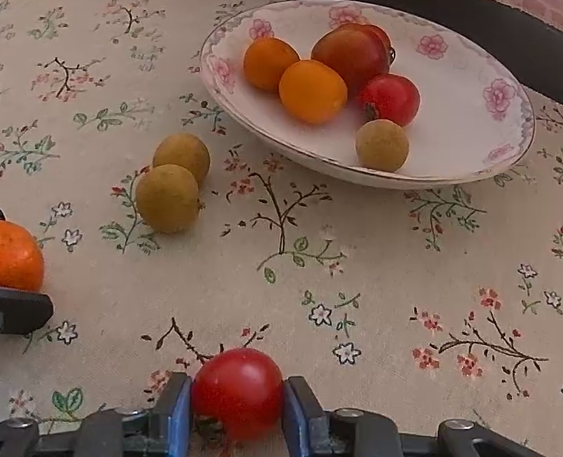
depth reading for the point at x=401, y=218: 23 centimetres
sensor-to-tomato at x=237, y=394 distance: 13 centimetres
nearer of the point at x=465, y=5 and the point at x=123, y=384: the point at x=123, y=384
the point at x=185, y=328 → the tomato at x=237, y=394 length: 6 centimetres
